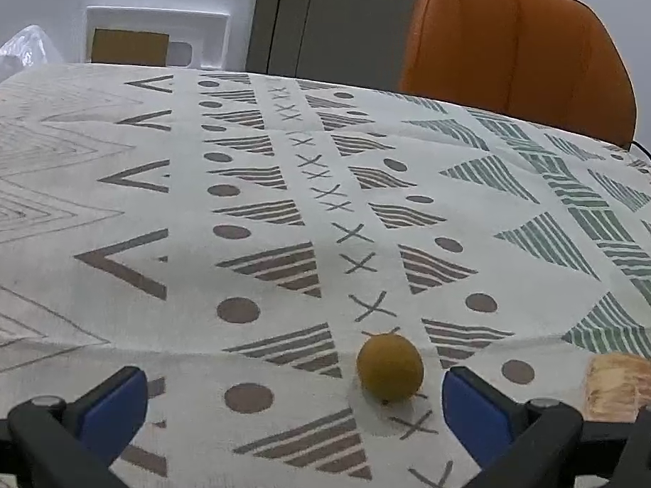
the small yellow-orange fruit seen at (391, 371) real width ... 2.6 centimetres
